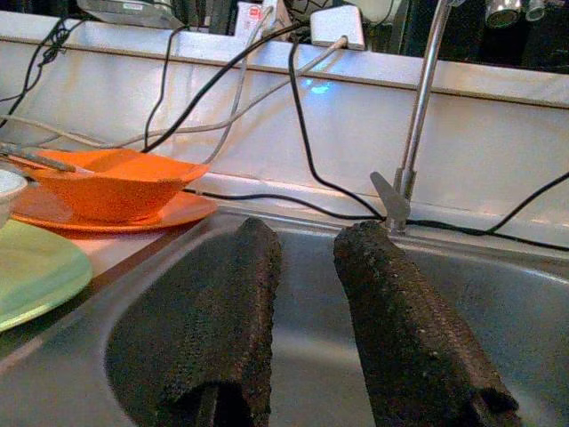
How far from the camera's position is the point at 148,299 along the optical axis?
10.48 inches

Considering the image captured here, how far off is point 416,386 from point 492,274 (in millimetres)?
441

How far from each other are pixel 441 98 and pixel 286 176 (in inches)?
9.53

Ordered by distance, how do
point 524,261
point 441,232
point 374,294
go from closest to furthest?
point 374,294
point 524,261
point 441,232

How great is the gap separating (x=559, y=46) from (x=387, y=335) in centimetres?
61.2

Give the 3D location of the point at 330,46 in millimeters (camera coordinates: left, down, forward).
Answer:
(-56, -201, 439)

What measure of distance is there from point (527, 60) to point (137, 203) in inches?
21.95

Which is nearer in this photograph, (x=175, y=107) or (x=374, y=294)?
(x=374, y=294)

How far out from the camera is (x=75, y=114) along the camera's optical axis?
557 mm

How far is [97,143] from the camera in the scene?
1.792ft

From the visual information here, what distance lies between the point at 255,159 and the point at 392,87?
220 millimetres

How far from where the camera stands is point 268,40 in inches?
19.00

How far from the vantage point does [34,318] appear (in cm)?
19.6

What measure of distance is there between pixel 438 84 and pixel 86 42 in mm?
509

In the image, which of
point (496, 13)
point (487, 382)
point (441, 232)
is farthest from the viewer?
point (441, 232)

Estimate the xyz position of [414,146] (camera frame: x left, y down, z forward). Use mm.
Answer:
(-167, -80, 454)

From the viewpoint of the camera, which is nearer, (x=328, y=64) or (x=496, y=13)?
(x=496, y=13)

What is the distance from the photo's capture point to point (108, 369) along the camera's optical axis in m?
0.18

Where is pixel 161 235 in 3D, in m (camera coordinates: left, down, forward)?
(0.127, 0.027, 0.363)

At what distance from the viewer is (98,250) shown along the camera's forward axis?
1.003ft

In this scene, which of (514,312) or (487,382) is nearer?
(487,382)

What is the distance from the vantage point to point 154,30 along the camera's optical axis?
1.644ft

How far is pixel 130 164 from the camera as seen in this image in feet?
1.51
